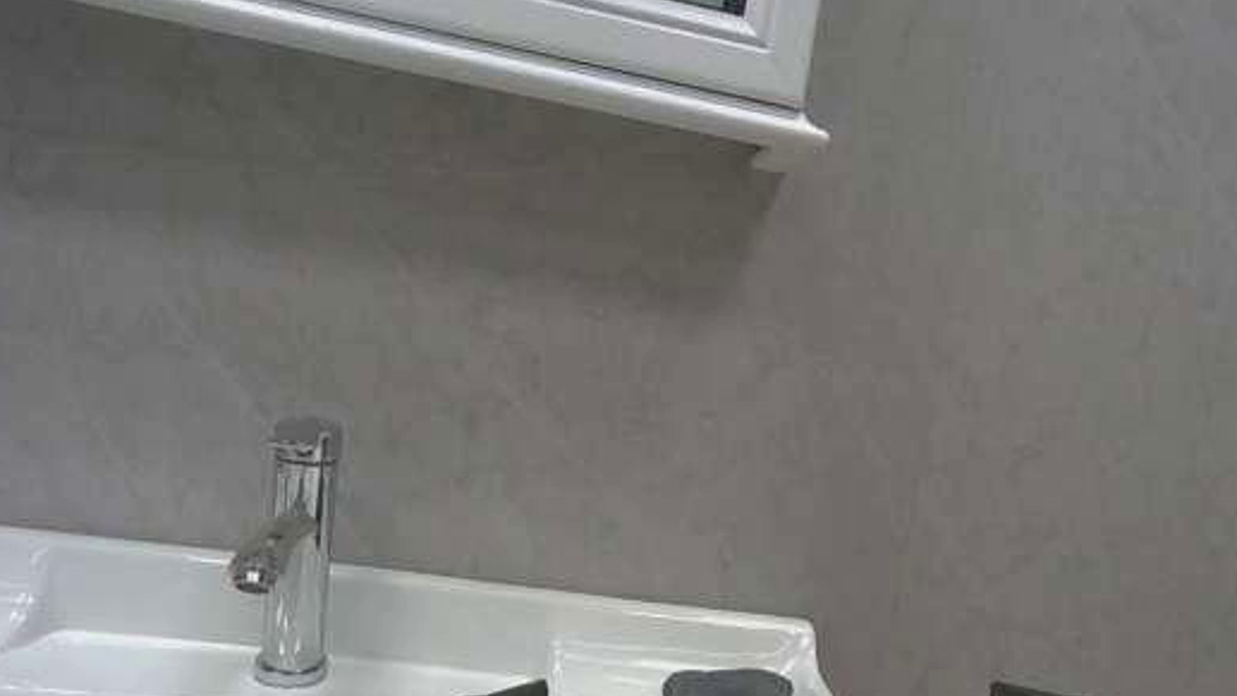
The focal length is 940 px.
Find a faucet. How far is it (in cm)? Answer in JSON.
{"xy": [302, 436], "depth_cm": 64.0}
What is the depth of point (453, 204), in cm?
71.6
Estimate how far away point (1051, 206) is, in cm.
79.6
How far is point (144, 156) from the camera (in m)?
0.68
